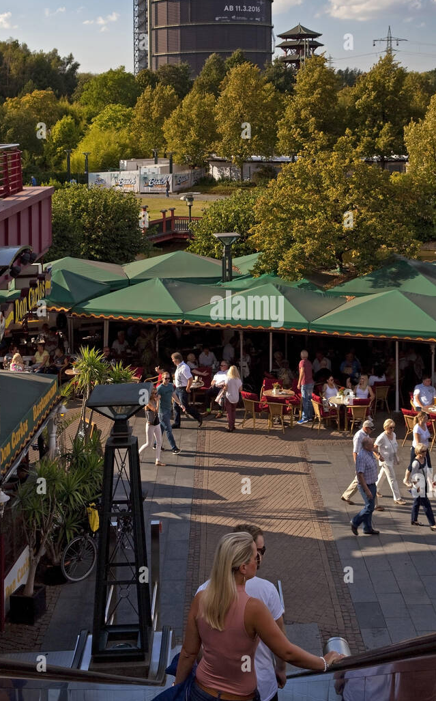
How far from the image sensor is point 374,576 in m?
11.5

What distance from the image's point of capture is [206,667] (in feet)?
14.9

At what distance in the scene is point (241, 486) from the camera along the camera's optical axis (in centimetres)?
1518

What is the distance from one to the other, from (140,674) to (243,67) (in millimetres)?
68684

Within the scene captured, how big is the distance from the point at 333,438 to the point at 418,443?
192 inches

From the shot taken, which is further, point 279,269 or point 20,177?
point 279,269

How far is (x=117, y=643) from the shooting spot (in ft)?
27.6

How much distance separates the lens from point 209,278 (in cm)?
2409

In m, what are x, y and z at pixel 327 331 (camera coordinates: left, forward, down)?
(-2.26, 18.65, -0.39)

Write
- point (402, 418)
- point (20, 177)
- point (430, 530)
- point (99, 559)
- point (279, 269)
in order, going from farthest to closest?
point (279, 269) → point (402, 418) → point (20, 177) → point (430, 530) → point (99, 559)

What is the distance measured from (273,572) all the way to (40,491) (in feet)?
10.5

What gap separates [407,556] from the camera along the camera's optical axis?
12057mm

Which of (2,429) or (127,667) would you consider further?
(2,429)

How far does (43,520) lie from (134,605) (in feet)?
4.84

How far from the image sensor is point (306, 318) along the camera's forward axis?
18961mm

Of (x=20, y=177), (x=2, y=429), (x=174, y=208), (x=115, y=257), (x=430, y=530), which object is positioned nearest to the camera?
(x=2, y=429)

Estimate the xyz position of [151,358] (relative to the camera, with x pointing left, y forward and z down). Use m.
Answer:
(1.63, 22.24, 0.19)

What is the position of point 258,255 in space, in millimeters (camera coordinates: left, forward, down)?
(-1099, 24374, -2536)

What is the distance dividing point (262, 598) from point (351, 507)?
8.82 m

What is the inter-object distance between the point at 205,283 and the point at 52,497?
537 inches

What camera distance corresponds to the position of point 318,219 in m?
22.7

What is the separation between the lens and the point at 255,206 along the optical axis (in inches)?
928

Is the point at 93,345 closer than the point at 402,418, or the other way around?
the point at 402,418
